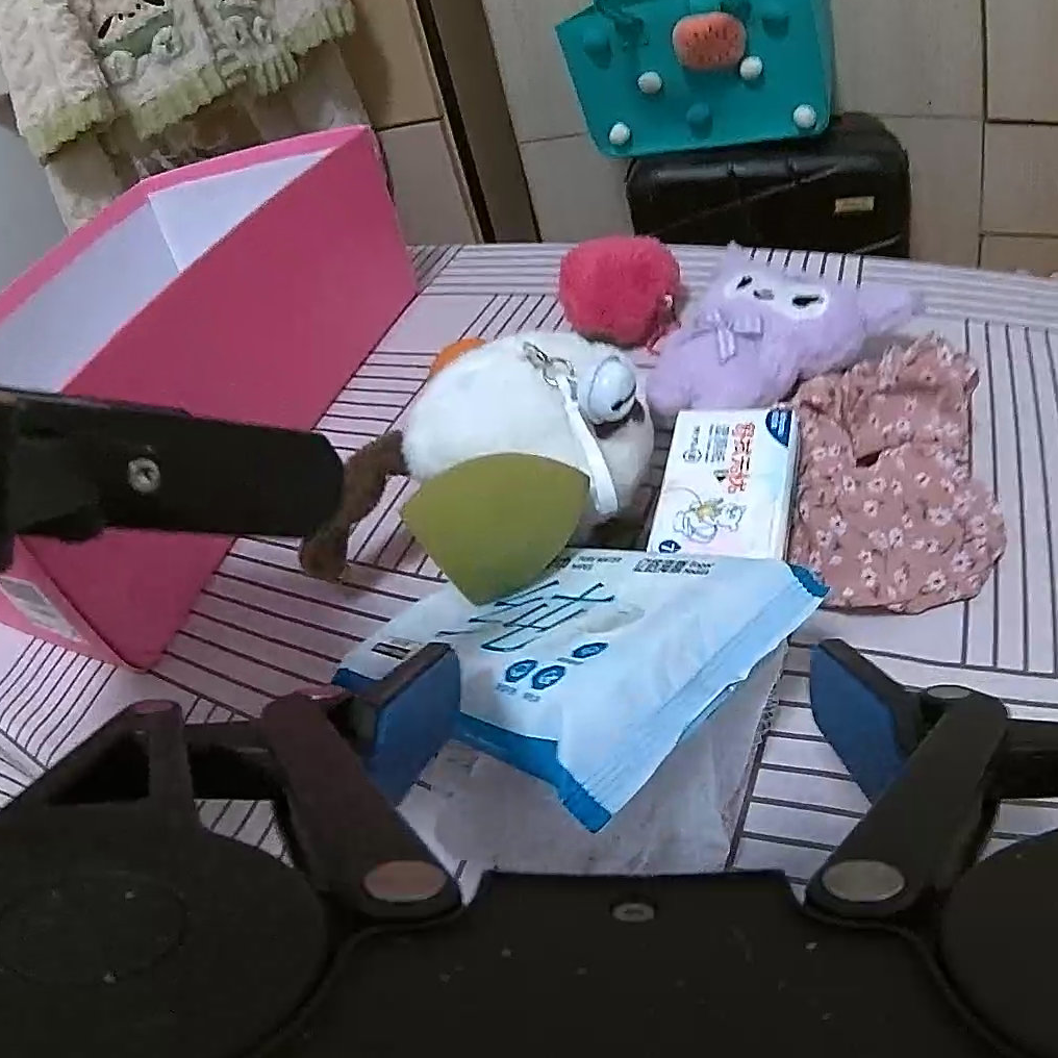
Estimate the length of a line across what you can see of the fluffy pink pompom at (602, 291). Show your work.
True span ≈ 5.8 cm
Endpoints: (558, 291), (681, 291)
Span in the image = 681 − 558 = 123 px
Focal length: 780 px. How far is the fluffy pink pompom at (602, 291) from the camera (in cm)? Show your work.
Depth = focal length × true span / span in the image = 780 × 5.8 / 123 = 36.8 cm
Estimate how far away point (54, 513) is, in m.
0.077
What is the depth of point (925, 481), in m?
0.236
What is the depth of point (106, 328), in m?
0.418
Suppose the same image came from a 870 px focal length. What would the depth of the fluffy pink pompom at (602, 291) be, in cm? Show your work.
Depth = focal length × true span / span in the image = 870 × 5.8 / 123 = 41.0 cm
